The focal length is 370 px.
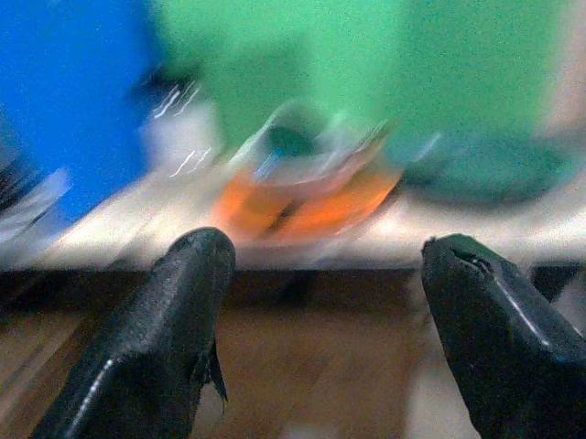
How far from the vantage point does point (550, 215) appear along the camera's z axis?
37.0cm

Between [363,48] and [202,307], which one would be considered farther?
[363,48]

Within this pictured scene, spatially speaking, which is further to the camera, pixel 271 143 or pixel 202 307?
pixel 271 143

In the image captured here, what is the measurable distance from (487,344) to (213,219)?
40.0 centimetres

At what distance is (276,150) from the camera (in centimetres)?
41.8

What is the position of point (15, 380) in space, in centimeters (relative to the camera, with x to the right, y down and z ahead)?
(-33.7, 19.4, 44.8)

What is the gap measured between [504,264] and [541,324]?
0.015m

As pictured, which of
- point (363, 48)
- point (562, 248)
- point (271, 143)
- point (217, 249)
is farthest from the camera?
point (363, 48)

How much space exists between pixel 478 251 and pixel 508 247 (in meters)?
0.297

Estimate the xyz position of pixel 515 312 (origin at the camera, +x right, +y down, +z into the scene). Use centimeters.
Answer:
(3.8, 1.6, 6.4)

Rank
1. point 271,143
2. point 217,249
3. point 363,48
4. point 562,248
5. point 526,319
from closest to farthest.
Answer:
point 526,319
point 217,249
point 562,248
point 271,143
point 363,48

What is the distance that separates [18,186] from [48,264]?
0.098 m

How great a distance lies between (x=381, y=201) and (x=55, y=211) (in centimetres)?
39.0

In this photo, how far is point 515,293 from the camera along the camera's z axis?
0.067 meters

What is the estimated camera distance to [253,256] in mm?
370

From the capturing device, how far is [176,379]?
6.7cm

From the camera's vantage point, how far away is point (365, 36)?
55.7 centimetres

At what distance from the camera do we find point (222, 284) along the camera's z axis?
92 mm

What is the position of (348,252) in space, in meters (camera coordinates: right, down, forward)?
(0.049, 0.033, 0.357)

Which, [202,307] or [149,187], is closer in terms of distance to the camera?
[202,307]

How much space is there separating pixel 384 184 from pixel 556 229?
173 mm

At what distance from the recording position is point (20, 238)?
1.517ft

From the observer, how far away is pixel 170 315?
0.209 ft
